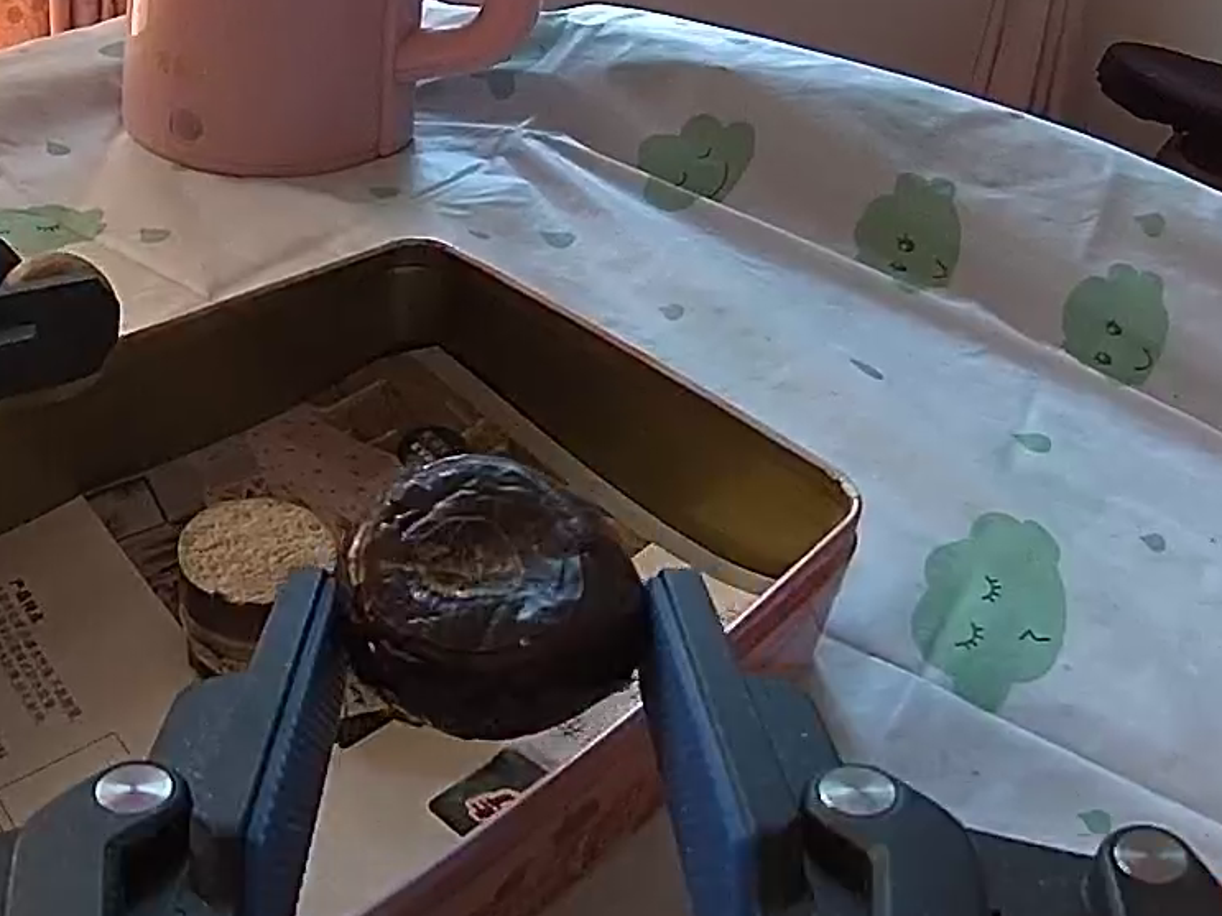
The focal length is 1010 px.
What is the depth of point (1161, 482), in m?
0.276
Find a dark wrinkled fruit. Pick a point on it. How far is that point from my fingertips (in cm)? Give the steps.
Where the fingertips would meet: at (491, 613), depth: about 12.9 cm
Dark wrinkled fruit: at (494, 601), depth: about 10.9 cm
Forward = object depth - fingertip depth = 10.9 - 12.9 = -2.0 cm
Right of the fingertips: about 0.0 cm
Down from the fingertips: about -0.7 cm
Straight-line distance = sqrt(forward^2 + right^2 + down^2) = sqrt((-2.0)^2 + 0.0^2 + (-0.7)^2) = 2.1 cm
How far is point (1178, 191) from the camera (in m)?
0.346
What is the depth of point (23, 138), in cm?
42.1
